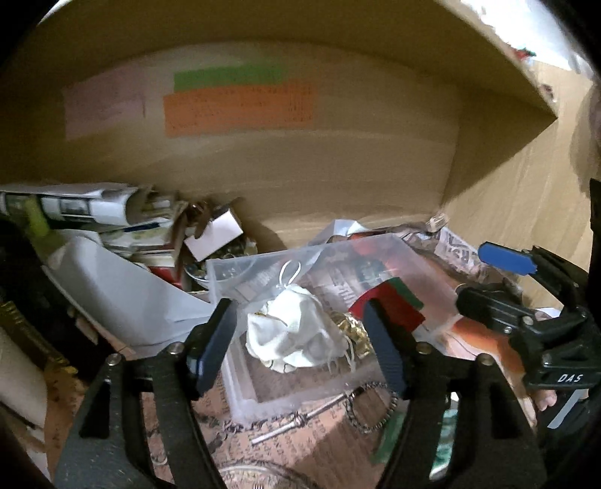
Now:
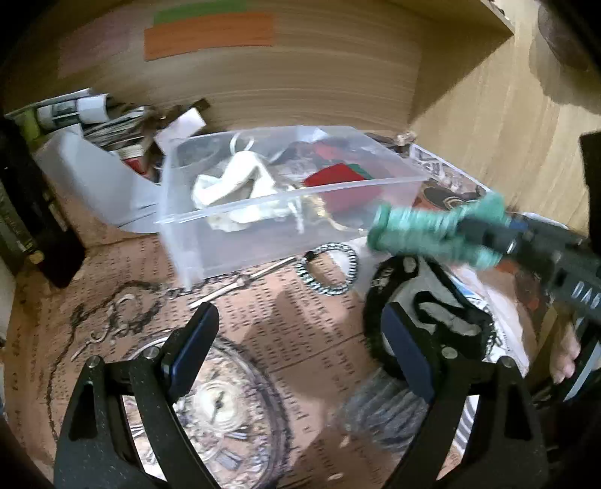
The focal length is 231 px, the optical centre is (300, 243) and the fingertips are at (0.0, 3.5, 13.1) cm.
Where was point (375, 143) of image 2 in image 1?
[417, 257]
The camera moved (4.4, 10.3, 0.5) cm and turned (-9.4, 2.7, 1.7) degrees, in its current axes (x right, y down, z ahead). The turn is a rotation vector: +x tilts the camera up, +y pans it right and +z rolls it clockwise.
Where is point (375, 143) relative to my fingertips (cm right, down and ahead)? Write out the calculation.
Same point in image 1: (417, 257)
Lens distortion: too large to triangulate
Depth by eye: about 26.6 cm
Right of the camera: about 9.6 cm
Down from the camera: about -12.7 cm
Offset = (right, down, depth) - fingertips = (9.6, -12.7, 26.6) - (0.0, 3.5, 13.1) = (9.6, -16.2, 13.5) cm
Between the fingers? no
